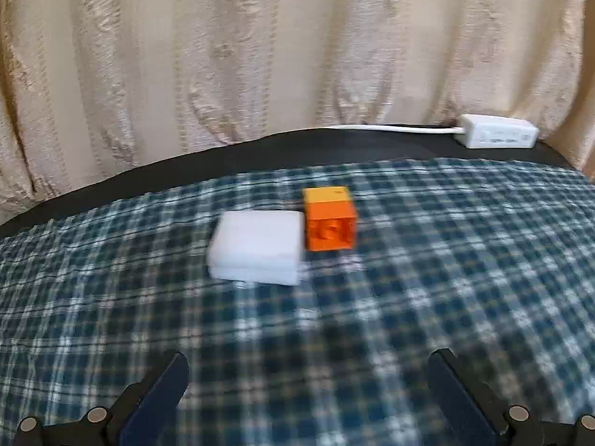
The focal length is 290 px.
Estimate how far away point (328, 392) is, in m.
0.147
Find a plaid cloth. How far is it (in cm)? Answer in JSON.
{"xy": [308, 432], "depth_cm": 13.2}
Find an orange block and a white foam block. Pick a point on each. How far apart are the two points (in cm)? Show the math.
Orange block: at (329, 209), depth: about 20.1 cm
White foam block: at (256, 245), depth: about 18.2 cm
Offset across the image: about 5.5 cm
Depth offset = 20.1 - 18.2 = 1.9 cm
Straight-line distance = sqrt(offset across the image^2 + depth offset^2) = sqrt(5.5^2 + 1.9^2) = 5.8 cm
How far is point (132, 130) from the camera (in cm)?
27.2
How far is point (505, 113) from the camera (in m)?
0.347
